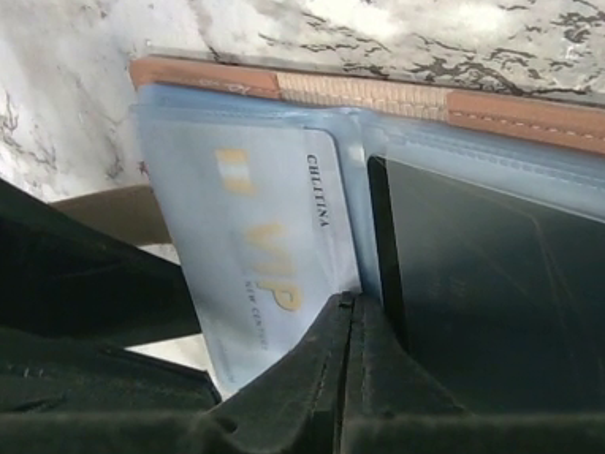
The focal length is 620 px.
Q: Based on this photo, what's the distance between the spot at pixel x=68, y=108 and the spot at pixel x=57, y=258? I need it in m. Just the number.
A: 0.078
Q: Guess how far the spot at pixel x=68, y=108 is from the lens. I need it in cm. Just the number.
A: 23.0
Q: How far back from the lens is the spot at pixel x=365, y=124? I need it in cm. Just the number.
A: 12.0
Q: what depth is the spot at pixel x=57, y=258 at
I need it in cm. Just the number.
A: 17.3
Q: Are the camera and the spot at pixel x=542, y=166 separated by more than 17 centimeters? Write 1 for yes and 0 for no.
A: 0
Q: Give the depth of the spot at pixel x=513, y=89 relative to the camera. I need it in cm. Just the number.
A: 10.0
